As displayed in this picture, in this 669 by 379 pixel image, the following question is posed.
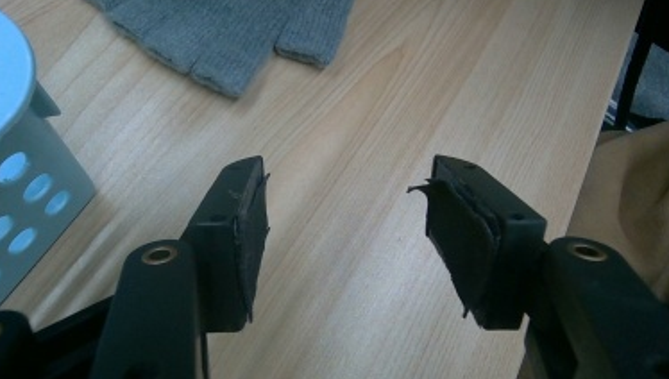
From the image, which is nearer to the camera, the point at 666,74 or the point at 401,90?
the point at 401,90

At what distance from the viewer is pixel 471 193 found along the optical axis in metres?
0.086

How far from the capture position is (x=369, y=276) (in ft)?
0.534

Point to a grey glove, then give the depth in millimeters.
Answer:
(231, 20), 183 millimeters

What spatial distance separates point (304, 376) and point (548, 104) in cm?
19.7

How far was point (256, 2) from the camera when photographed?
191mm

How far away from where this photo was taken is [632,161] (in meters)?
0.234

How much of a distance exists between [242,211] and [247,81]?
109 mm

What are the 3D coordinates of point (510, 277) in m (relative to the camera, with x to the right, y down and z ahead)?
(0.035, 0.018, 0.077)

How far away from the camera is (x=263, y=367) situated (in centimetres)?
14.0

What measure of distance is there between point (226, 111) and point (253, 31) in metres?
0.044

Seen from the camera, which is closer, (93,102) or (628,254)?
(93,102)

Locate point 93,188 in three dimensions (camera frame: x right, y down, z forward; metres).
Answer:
(-0.091, 0.000, 0.142)

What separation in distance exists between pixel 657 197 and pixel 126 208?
273 mm

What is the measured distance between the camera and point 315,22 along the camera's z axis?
7.70 inches

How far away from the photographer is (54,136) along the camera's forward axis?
4.14 inches

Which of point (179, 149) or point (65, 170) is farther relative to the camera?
point (179, 149)

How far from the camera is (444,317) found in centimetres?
16.5
